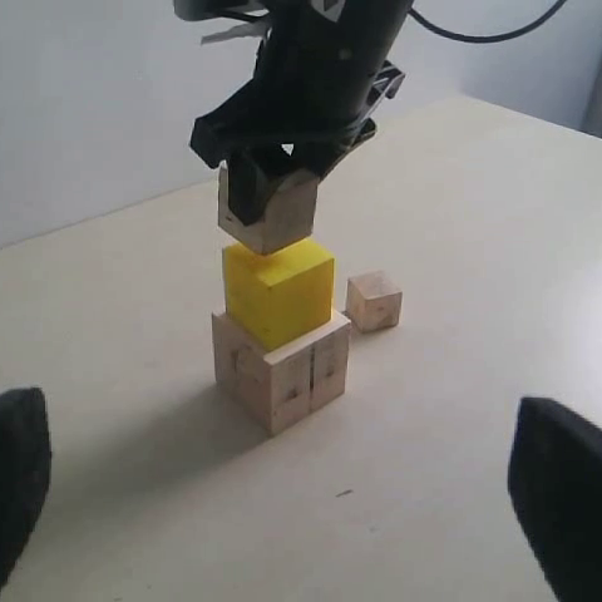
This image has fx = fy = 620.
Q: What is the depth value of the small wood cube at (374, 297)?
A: The depth is 22.4 inches.
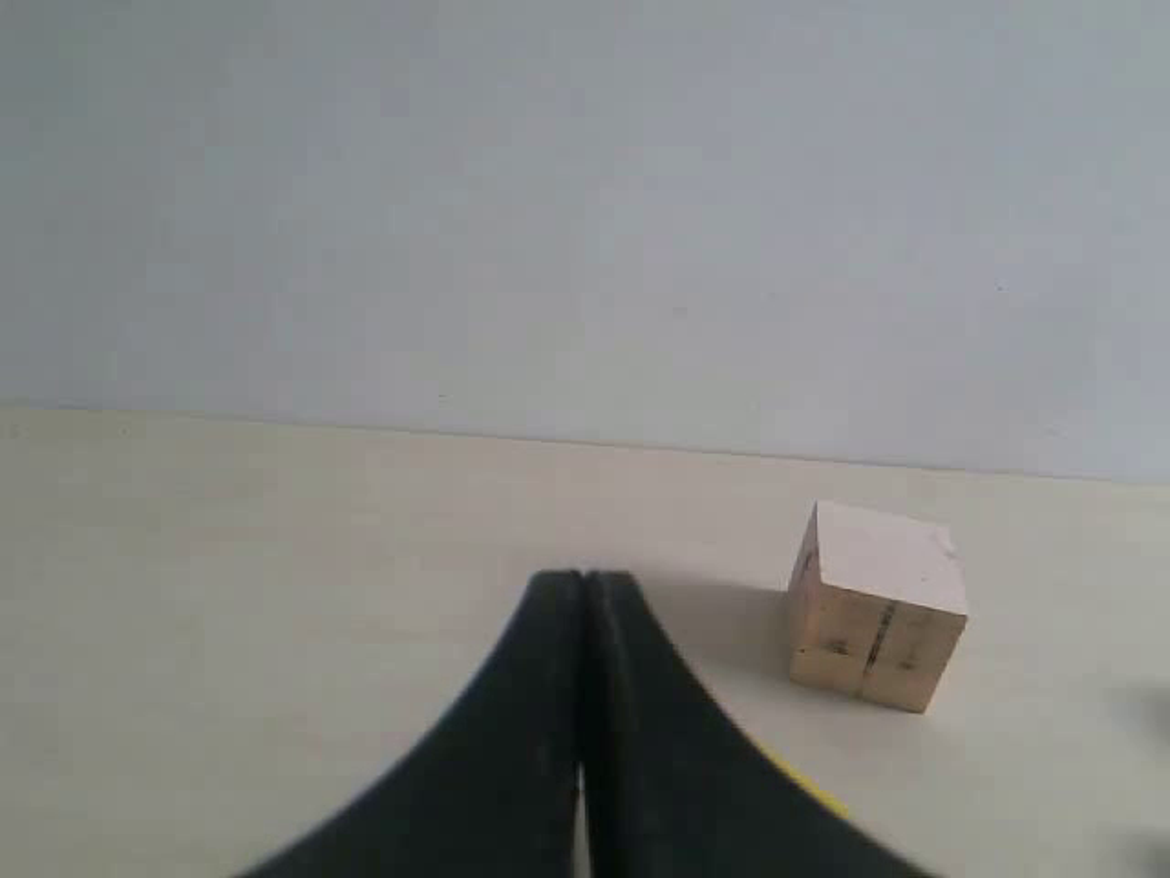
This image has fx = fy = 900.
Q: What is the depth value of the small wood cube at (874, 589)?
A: The depth is 19.3 inches.
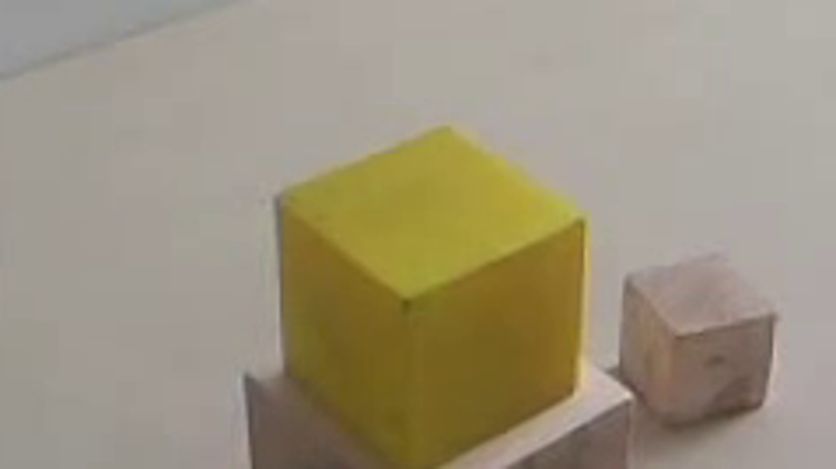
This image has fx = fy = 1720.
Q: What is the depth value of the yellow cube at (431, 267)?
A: The depth is 16.9 inches.
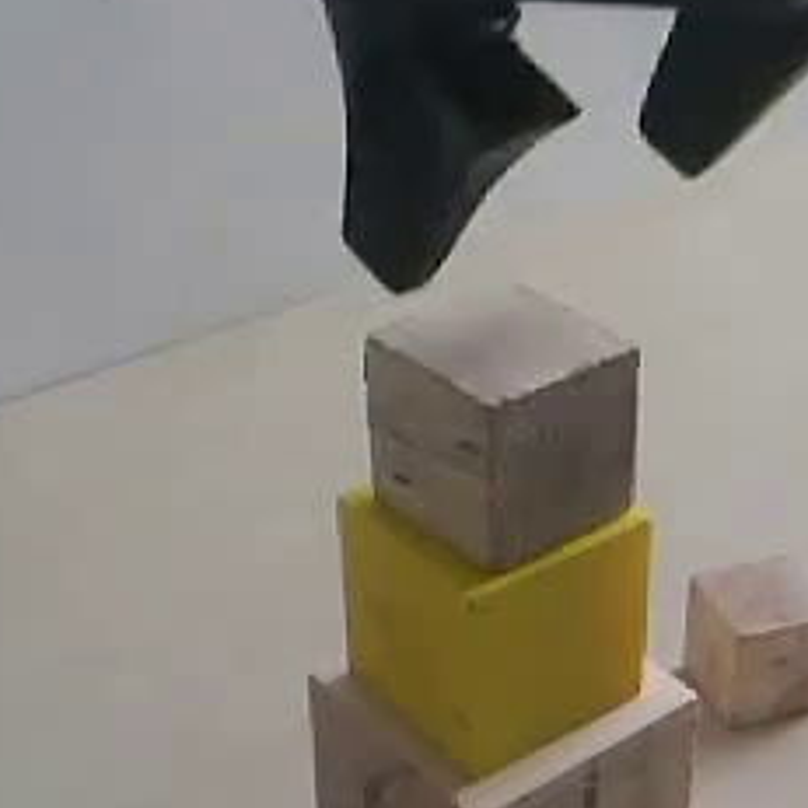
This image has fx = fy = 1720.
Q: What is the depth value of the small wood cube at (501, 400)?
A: The depth is 15.8 inches.
